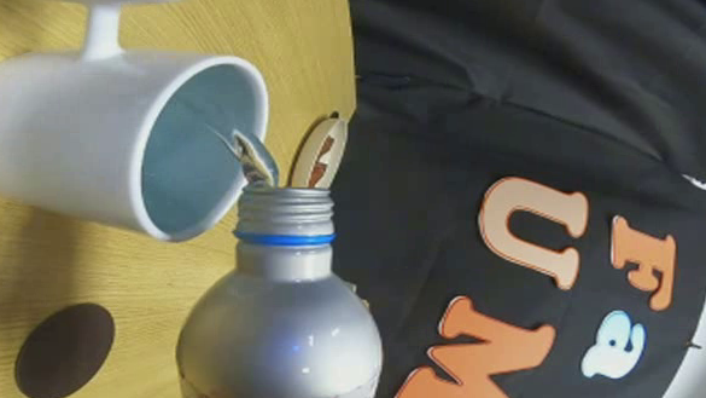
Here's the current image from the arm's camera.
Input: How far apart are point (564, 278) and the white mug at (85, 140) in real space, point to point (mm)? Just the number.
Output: 960
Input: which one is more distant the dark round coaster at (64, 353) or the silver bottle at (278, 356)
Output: dark round coaster
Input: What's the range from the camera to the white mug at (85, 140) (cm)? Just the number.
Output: 8.1
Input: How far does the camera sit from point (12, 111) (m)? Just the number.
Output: 0.081
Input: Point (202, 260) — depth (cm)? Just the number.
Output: 37.6
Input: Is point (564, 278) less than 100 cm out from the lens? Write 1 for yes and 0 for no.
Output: 1
